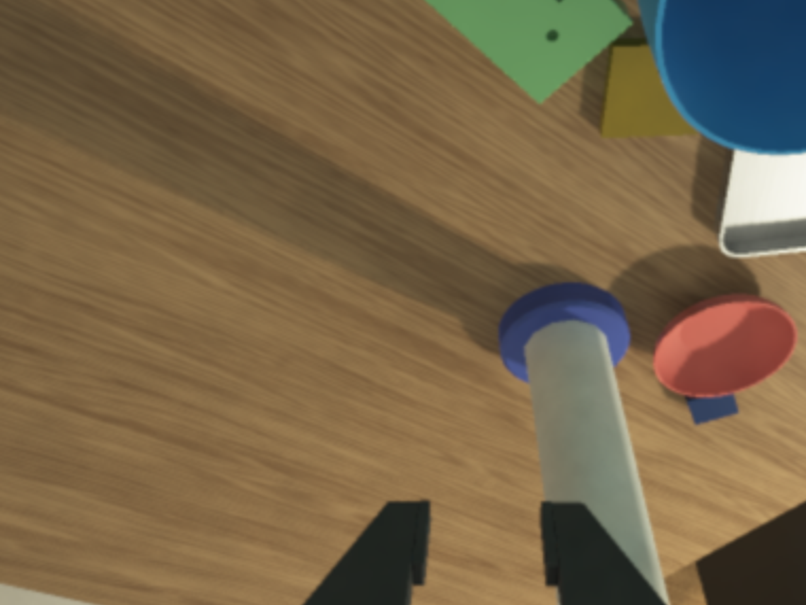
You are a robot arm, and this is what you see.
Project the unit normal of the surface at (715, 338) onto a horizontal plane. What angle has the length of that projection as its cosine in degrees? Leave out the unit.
90
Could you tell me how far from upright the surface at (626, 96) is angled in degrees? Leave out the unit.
90
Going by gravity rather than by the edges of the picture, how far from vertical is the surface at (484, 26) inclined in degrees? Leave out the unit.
90
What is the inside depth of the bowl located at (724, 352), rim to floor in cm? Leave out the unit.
2.3
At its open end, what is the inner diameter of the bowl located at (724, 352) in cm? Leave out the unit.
9.5
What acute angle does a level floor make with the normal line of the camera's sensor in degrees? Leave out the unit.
45
